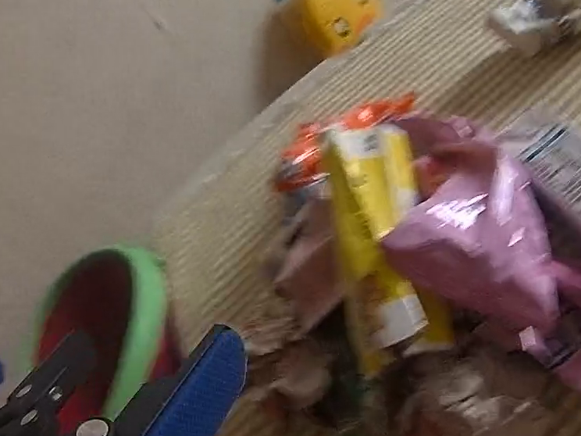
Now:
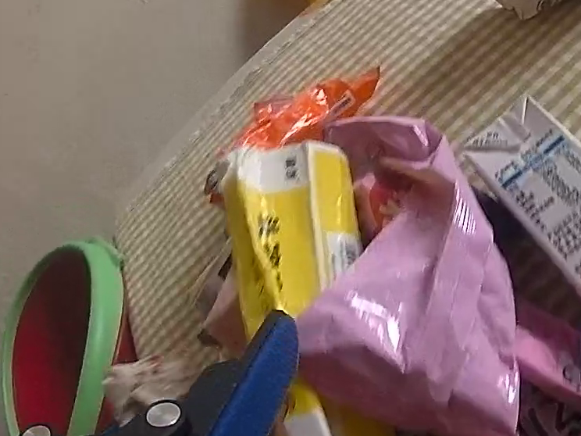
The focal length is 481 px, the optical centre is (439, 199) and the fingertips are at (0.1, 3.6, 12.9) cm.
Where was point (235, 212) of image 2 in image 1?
[334, 168]
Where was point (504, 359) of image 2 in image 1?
[542, 261]
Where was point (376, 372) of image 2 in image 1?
[454, 259]
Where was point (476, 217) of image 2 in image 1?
[516, 168]
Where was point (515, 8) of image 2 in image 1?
[520, 48]
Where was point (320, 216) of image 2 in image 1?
[394, 176]
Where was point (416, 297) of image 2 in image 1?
[478, 214]
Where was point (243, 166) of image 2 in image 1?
[336, 137]
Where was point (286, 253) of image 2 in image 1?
[373, 197]
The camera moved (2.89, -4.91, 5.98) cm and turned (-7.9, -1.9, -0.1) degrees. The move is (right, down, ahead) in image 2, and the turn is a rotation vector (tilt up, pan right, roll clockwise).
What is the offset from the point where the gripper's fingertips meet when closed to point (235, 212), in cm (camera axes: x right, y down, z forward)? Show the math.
Match in image 1: (334, 168)
Lens distortion: too large to triangulate
Depth by eye ~ 15.6 cm
Right of the camera ~ -7.1 cm
Down from the camera ~ 0.5 cm
From the fingertips = (right, down, depth) - fingertips = (-7.1, 0.5, 15.6) - (0.1, 3.6, 12.9) = (-7.2, -3.1, 2.7) cm
If I closed now, would that point be between the fingertips? no
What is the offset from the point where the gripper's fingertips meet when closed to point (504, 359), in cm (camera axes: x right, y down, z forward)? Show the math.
Match in image 1: (542, 261)
Lens distortion: small
With the camera's turn undone = (542, 261) rotated by (7.9, 1.9, 0.1) degrees = (558, 195)
Parallax in y = 195 - 359 = -164 px
Pixels from centre = 195 - 199 = -4 px
Depth = (focal length * move down - pixels from centre * move ahead) / parallax = (481 * (-4.91) - (-4) * 5.98) / (-164) = (-2361.71 - (-23.92)) / (-164) = -2337.79 / (-164) = 14.3 cm
Right of the camera ~ 2.0 cm
Down from the camera ~ 5.0 cm
From the fingertips = (right, down, depth) - fingertips = (2.0, 5.0, 14.3) - (0.1, 3.6, 12.9) = (1.9, 1.4, 1.4) cm
If I closed now, would that point be between the fingertips? maybe
